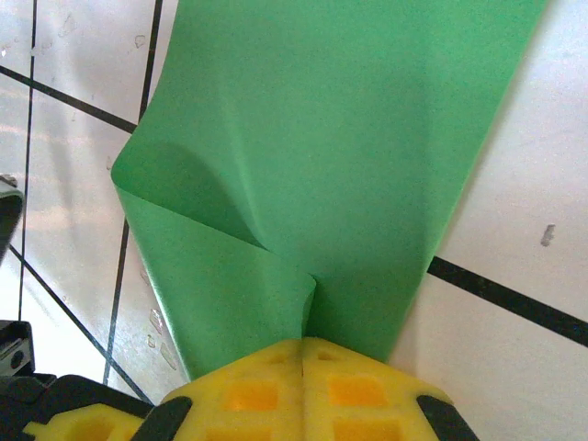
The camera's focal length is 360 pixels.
(1) The sheet at (340, 137) — depth?
(a) 2.1 cm (b) 1.0 cm (c) 8.3 cm (d) 4.1 cm
Solution: (c) 8.3 cm
(2) In this picture, how far from the camera is the spot at (399, 352)?
(a) 5.5 cm (b) 8.0 cm
Solution: (b) 8.0 cm
(3) What is the Euclidean distance between the spot at (125, 345) and the sheet at (340, 137)?
(a) 53.8 cm (b) 6.1 cm (c) 26.0 cm (d) 12.6 cm
Solution: (d) 12.6 cm
(4) Is the spot at (288, 359) nearer to the camera than the spot at (125, 345), or the other way round?
(a) the spot at (288, 359) (b) the spot at (125, 345)
Solution: (a) the spot at (288, 359)
